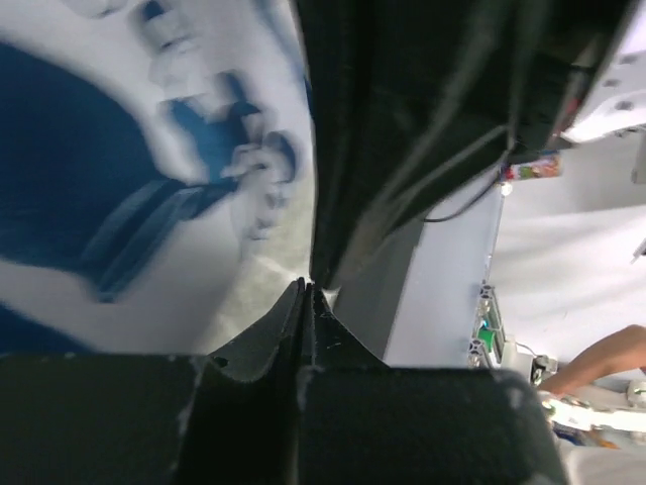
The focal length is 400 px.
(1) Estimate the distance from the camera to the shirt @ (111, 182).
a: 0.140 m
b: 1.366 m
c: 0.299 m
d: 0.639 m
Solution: a
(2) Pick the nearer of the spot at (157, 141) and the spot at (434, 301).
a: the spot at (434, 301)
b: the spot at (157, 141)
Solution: b
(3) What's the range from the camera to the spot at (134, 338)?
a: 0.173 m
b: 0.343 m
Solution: a
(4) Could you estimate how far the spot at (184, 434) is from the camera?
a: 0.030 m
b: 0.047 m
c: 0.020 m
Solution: a
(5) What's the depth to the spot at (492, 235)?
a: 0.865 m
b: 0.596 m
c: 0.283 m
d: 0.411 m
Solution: a
